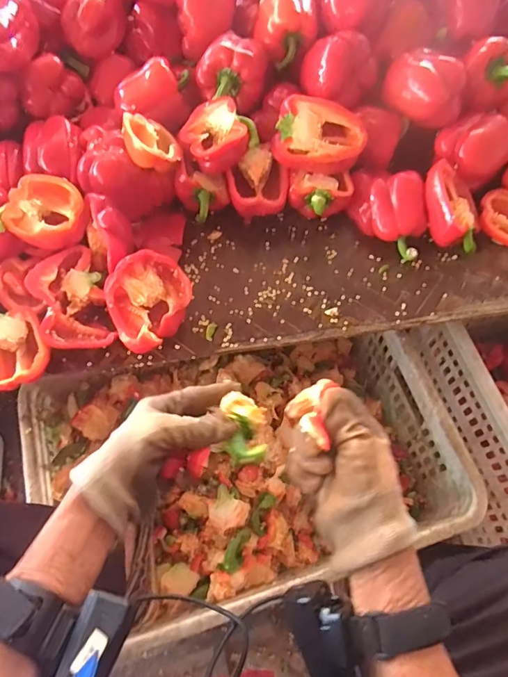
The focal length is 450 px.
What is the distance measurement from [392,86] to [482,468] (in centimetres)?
53.4

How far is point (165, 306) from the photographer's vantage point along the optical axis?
0.528 m

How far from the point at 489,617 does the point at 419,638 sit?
113mm

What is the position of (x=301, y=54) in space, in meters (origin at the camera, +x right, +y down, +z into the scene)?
(0.064, -0.381, 0.598)

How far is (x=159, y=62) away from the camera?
22.57 inches

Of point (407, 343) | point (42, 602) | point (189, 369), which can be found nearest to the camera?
point (42, 602)

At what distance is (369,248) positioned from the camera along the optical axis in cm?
58.5

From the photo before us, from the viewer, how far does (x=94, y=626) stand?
0.972ft

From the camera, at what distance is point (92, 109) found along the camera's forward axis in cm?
64.3

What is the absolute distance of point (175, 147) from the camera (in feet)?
1.778

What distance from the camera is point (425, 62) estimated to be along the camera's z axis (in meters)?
0.553

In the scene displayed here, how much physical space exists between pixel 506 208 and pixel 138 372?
0.545m

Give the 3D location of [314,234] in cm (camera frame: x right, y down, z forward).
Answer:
(8.2, -13.9, 59.8)

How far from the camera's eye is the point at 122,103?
0.585 m

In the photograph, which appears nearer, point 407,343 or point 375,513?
point 375,513

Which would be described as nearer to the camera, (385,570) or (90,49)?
(385,570)

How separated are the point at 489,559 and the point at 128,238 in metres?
0.522

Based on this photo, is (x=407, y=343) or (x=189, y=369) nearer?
(x=407, y=343)

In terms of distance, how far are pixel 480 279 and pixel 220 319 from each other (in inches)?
12.85

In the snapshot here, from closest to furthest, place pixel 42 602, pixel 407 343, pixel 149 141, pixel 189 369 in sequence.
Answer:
pixel 42 602, pixel 149 141, pixel 407 343, pixel 189 369

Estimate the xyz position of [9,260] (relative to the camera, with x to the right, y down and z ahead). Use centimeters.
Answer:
(-30.7, -9.8, 56.1)

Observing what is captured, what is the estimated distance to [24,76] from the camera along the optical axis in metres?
0.587

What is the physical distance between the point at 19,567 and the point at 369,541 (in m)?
0.249
